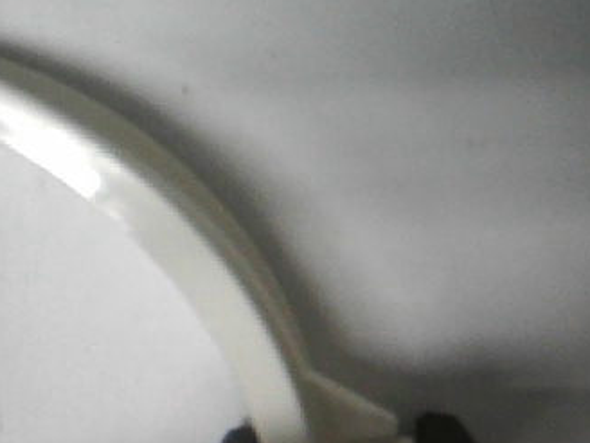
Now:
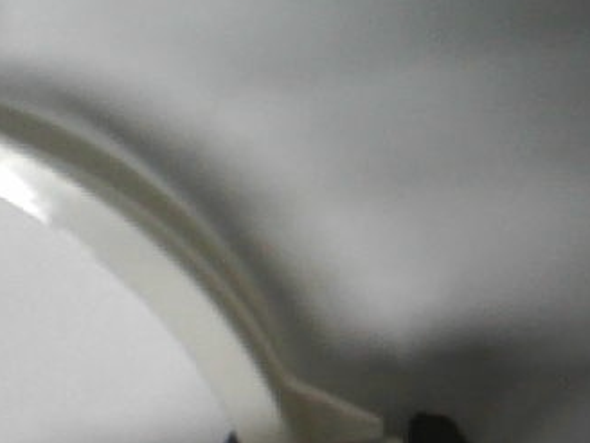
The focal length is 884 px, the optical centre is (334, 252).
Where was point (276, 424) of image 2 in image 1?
moved
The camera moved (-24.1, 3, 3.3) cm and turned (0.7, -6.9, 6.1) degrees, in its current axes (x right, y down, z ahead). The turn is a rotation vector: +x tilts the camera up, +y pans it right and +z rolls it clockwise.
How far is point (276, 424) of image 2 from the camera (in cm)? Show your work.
Match in image 1: it moved, so can't triangulate
Depth ≈ 10.3 cm
